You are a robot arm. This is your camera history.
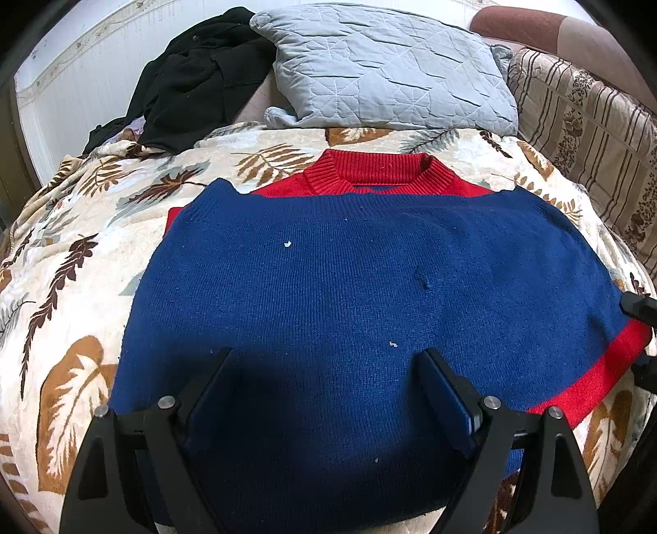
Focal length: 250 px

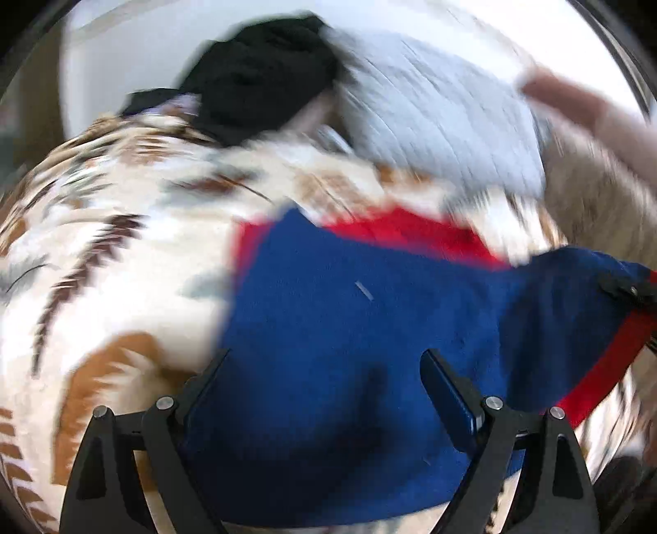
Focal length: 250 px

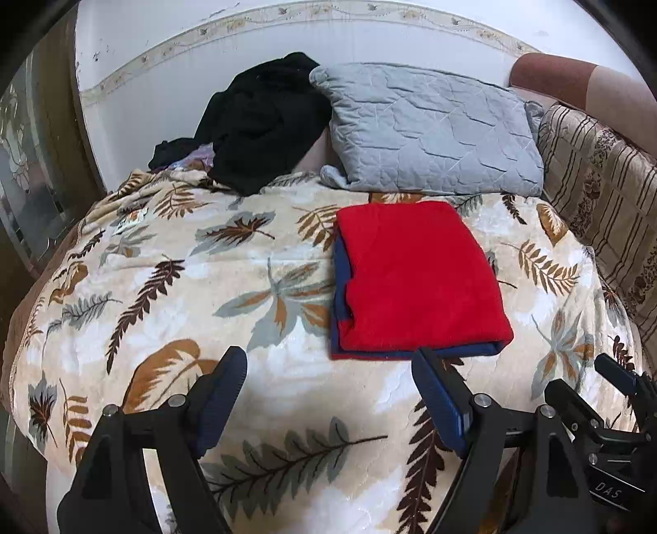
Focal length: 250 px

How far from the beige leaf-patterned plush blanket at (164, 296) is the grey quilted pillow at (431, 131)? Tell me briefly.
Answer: 56.9 cm or so.
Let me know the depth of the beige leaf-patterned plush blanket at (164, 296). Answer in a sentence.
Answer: It's roughly 29.8 cm from the lens.
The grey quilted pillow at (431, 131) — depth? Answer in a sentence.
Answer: Its depth is about 42.3 cm.
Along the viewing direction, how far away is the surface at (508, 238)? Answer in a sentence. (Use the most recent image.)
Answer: The surface at (508, 238) sits about 37.2 cm away.
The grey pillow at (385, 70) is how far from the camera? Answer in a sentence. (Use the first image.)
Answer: Its depth is about 31.1 cm.
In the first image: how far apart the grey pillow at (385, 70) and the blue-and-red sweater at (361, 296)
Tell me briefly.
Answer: Just about 42.5 cm.
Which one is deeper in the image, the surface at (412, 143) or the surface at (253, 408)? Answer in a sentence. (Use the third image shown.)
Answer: The surface at (412, 143) is farther.
